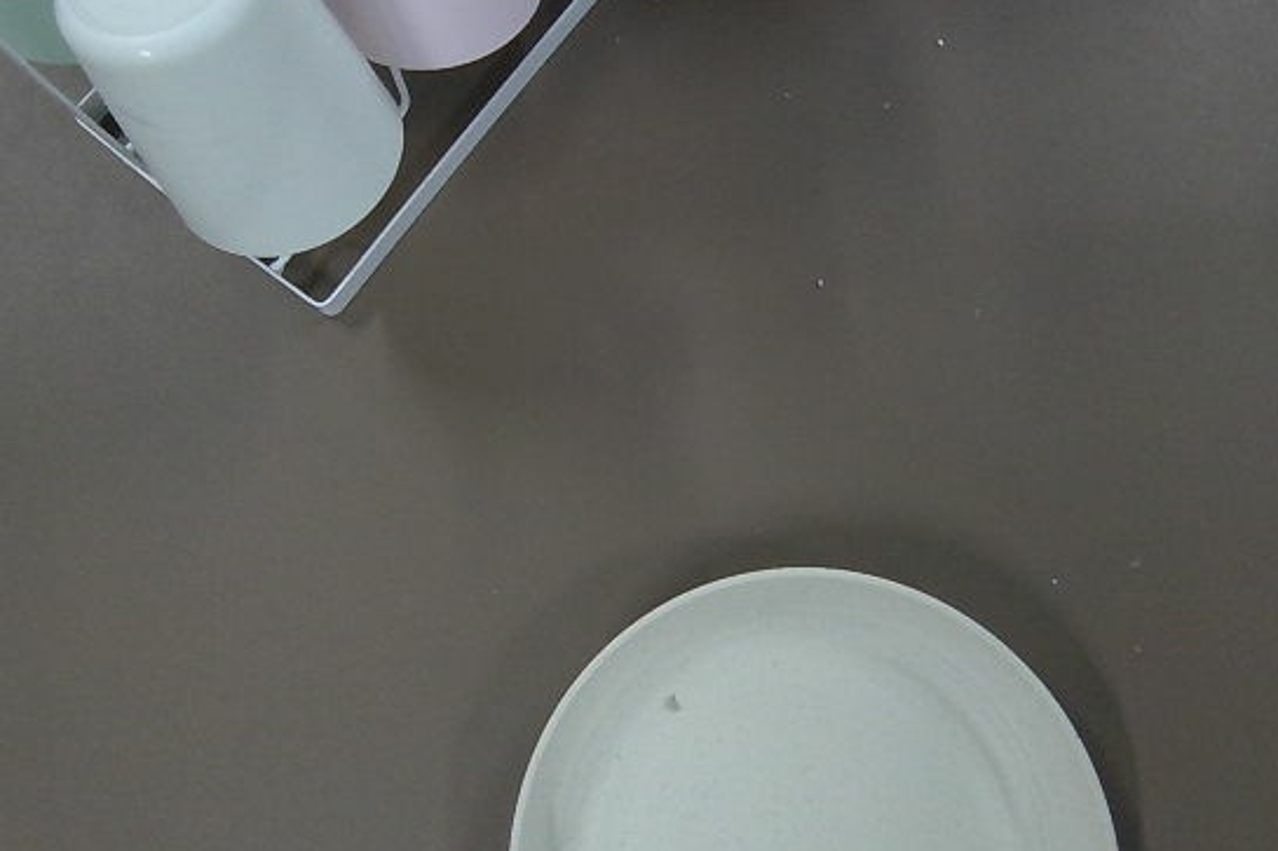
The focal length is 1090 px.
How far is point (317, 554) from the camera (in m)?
0.406
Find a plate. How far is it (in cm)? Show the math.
Position in the image: (807, 760)
Endpoints: (533, 758), (1086, 758)
Size in pixels = 1086 - 533 = 553 px
Actual size ≈ 18.6 cm
Distance from the camera = focal length · actual size / size in pixels = 1090 · 18.6 / 553 = 36.7 cm
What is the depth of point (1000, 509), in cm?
40.1
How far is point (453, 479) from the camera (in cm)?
40.9
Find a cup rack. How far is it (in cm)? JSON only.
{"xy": [463, 99], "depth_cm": 43.7}
